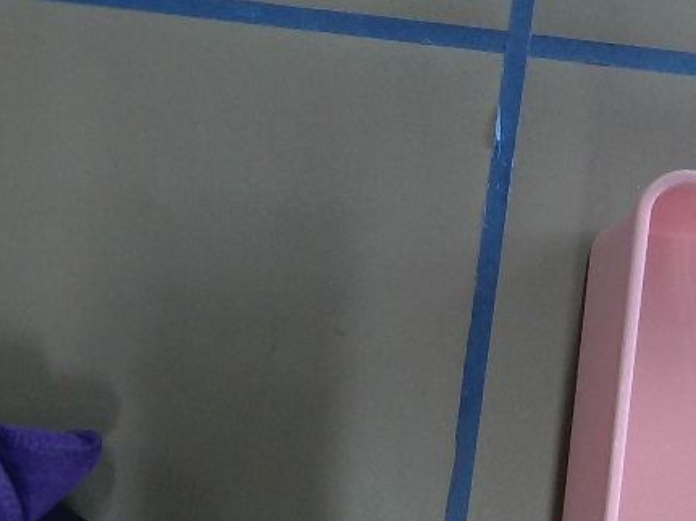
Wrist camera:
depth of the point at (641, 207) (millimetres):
228
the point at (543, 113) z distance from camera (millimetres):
332
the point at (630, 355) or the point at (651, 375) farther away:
point at (651, 375)
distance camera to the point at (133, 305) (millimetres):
348
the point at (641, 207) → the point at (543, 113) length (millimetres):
115
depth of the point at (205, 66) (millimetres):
348
